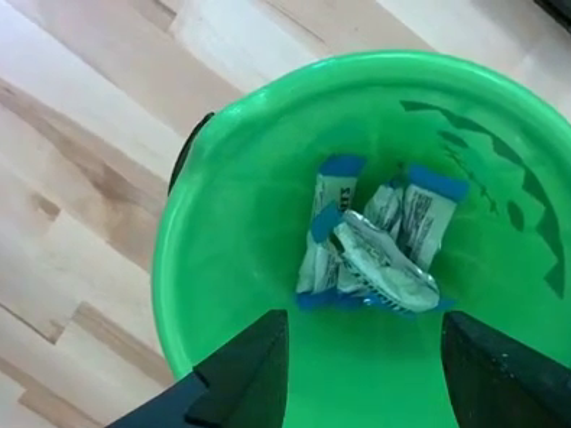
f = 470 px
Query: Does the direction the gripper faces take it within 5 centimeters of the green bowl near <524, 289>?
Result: no
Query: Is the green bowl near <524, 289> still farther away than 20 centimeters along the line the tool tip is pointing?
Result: no
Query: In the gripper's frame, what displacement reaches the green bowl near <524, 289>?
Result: 7.6 centimeters to the right; 3.3 centimeters down; 9.9 centimeters forward
